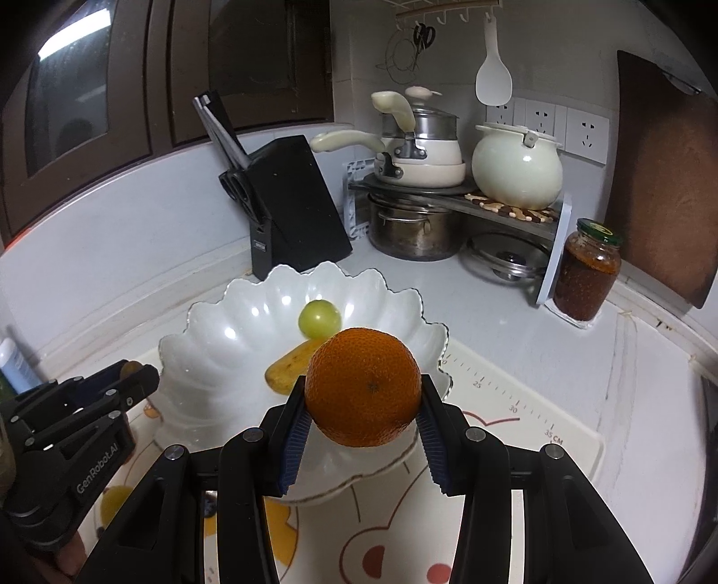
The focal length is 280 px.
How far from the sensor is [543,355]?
0.300m

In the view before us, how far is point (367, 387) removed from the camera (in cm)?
9.2

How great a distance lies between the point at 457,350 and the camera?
31.6cm

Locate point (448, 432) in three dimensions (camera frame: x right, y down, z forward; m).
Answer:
(0.027, 0.038, 0.077)

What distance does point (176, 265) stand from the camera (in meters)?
0.395

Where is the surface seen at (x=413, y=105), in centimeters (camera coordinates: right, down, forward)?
(8.7, -35.2, 38.0)

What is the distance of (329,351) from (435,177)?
41.1cm

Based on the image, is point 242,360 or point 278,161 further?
point 278,161

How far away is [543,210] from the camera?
0.366 metres

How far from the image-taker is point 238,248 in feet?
1.513

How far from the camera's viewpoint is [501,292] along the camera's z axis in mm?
415

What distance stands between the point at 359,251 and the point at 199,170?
339 millimetres

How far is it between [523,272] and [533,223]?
80mm

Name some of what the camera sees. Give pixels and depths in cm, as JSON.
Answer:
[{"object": "cartoon-printed mat", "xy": [516, 431], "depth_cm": 22.1}, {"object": "sauce jar", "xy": [586, 270], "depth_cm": 29.6}, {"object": "metal rack", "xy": [516, 220], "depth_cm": 32.9}, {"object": "black knife block", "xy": [296, 202], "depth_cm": 38.2}, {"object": "counter", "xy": [494, 324], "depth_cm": 35.5}, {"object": "steel pot", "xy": [413, 234], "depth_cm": 46.3}]

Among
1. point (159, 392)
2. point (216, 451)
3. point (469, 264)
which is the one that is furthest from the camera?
point (469, 264)

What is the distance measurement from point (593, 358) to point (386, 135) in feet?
1.599

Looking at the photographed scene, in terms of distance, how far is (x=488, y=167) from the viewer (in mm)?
354

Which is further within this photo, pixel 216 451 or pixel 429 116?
pixel 429 116
